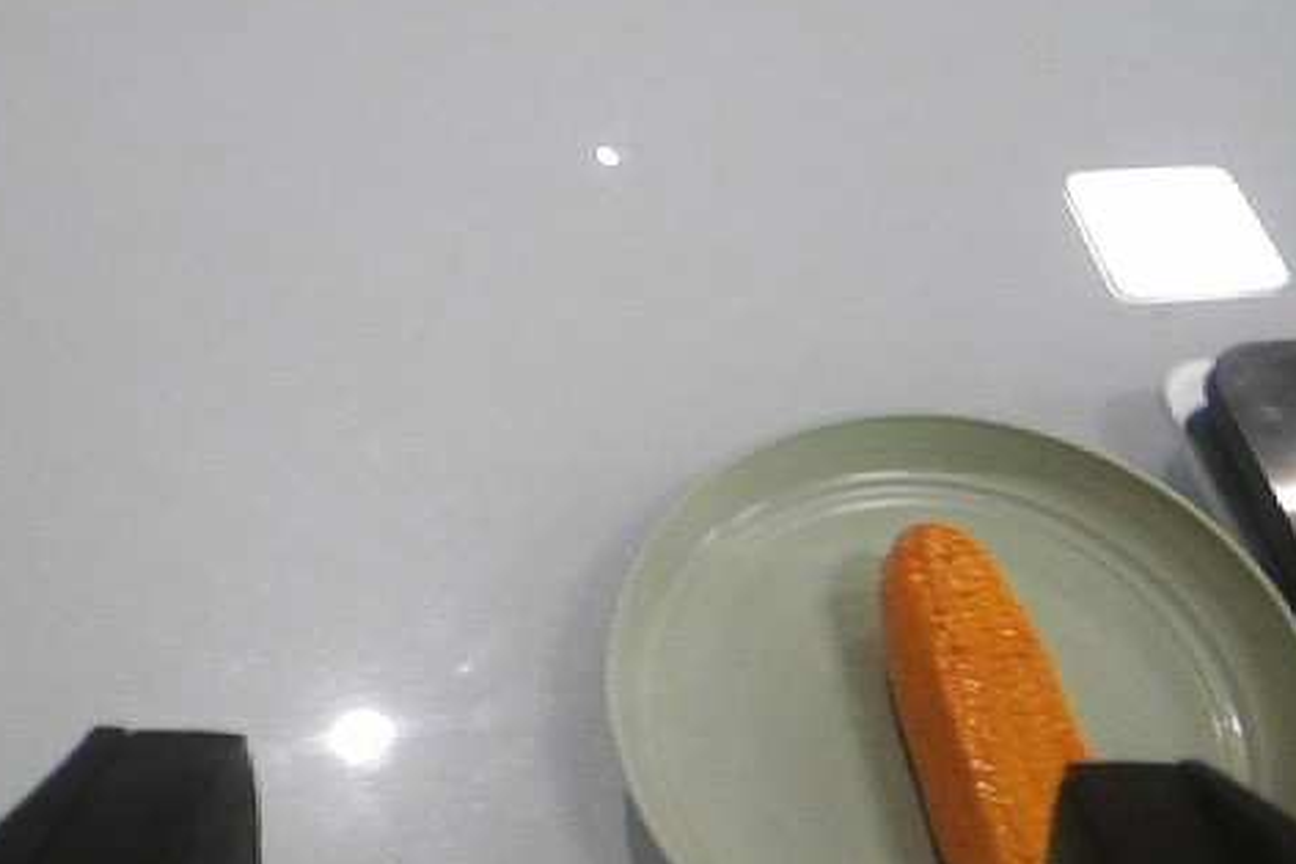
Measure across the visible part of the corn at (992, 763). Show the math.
Real span ≈ 4.4 cm
Edge pixels: (916, 786), (1082, 736)
Apparent span = √((1082 − 916)² + (786 − 736)²) = 173 px
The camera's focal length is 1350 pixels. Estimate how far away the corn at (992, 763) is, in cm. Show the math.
Depth = focal length × real span ÷ apparent span = 1350 × 4.4 ÷ 173 = 34.3 cm
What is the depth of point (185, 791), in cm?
9.9
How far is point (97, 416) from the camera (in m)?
0.445
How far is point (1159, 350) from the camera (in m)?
0.491
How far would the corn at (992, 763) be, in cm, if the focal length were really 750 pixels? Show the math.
Depth = focal length × real span ÷ apparent span = 750 × 4.4 ÷ 173 = 19.1 cm
